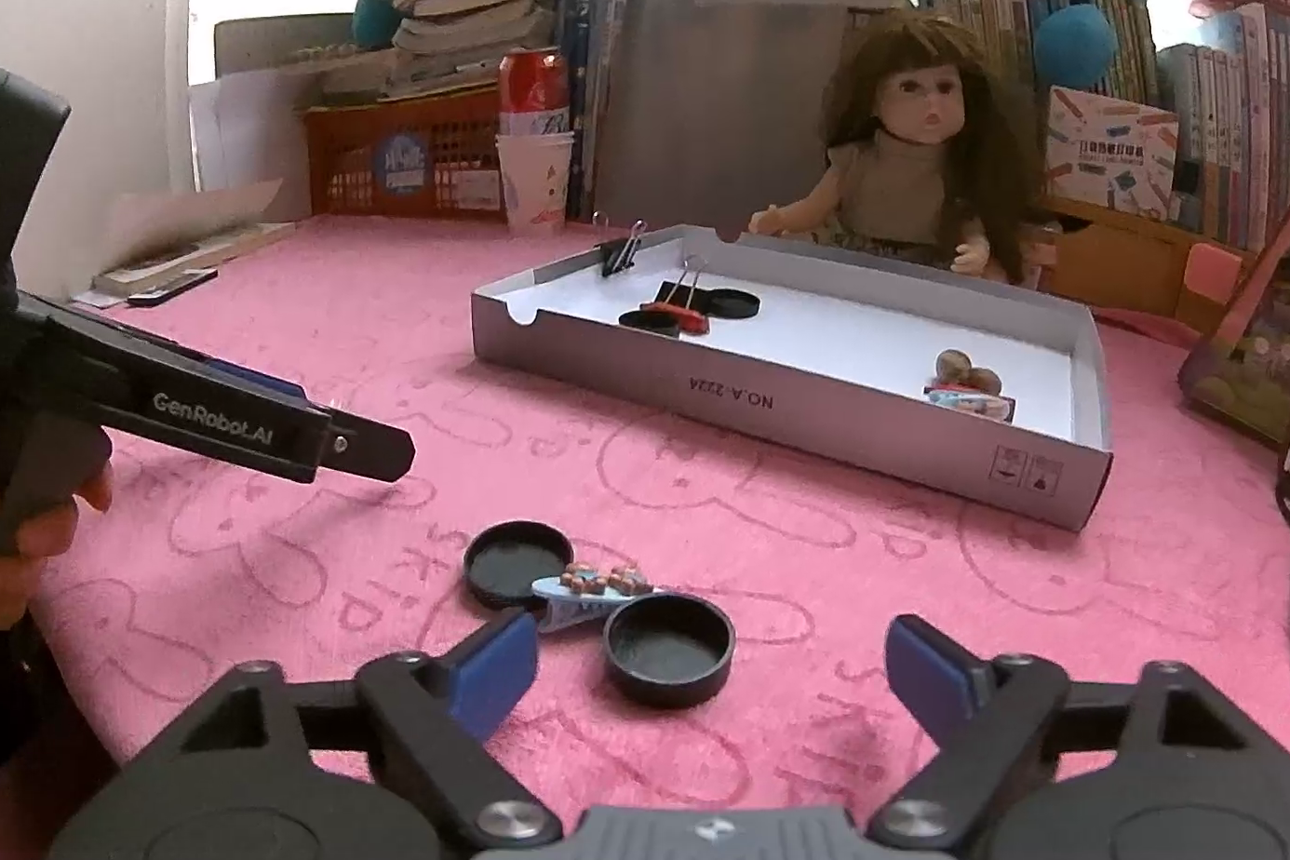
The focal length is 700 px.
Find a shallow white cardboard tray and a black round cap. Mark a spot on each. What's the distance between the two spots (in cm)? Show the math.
Shallow white cardboard tray: pixel (815, 374), depth ~ 25.9 cm
Black round cap: pixel (670, 648), depth ~ 17.6 cm
Gap in the image plane ~ 9.4 cm
Depth gap = 25.9 - 17.6 = 8.3 cm
Distance = sqrt(gap in the image plane**2 + depth gap**2) = sqrt(9.4**2 + 8.3**2) = 12.5 cm
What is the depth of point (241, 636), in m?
0.165
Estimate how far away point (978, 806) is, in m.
0.058
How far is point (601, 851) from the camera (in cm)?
5.2
